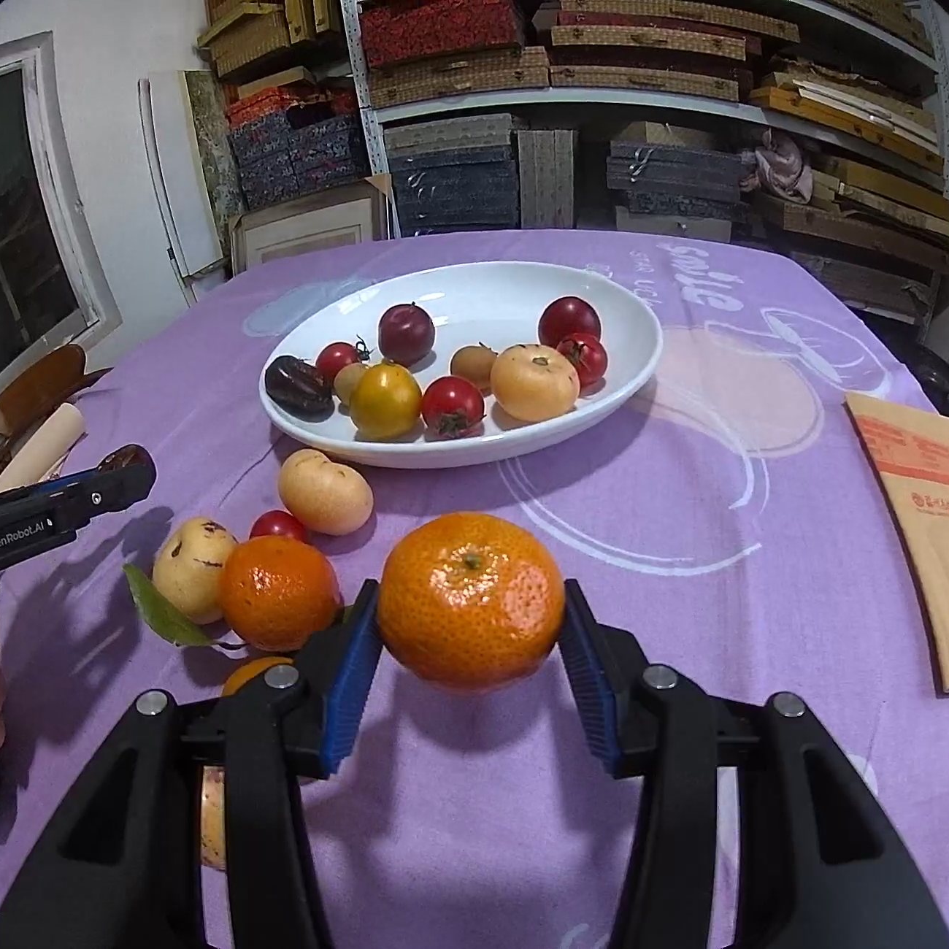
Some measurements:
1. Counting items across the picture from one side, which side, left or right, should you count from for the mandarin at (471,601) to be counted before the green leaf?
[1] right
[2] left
1
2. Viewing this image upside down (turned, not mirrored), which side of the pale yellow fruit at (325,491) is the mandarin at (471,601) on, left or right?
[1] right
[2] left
2
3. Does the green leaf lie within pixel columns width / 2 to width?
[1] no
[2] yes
1
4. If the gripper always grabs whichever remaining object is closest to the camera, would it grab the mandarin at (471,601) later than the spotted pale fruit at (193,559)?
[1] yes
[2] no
2
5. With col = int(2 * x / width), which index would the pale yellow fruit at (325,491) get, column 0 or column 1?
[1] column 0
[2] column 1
1
